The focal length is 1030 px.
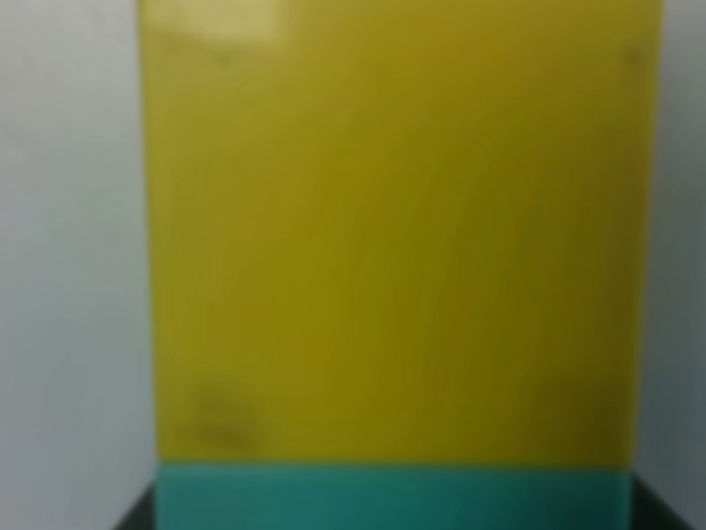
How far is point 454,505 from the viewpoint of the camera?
3.57 inches

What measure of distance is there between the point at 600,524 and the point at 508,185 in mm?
32

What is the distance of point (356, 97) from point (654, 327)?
5.9 cm

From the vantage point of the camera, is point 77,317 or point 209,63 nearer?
point 209,63

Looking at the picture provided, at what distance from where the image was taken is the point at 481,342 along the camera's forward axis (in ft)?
0.28

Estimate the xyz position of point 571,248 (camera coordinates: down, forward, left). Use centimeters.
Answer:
(-0.1, 8.4, -1.8)

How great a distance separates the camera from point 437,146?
0.08 meters

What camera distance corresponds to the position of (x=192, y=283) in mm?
85

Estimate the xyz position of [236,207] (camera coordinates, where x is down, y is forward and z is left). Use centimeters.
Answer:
(-0.5, 8.3, 0.9)

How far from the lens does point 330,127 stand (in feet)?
0.27

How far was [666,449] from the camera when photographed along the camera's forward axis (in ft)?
0.41

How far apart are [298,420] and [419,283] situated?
0.02 metres

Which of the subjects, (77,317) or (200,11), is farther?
(77,317)

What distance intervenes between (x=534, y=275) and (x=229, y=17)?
3.2cm

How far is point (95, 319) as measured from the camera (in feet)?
0.40

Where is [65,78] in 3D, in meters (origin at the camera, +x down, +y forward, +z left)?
(-0.021, 0.117, 0.032)

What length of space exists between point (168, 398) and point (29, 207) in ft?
0.14

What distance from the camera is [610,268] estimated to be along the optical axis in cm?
8.4

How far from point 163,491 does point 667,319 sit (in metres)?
0.06

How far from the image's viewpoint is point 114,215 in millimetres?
120

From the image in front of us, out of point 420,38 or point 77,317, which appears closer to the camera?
point 420,38
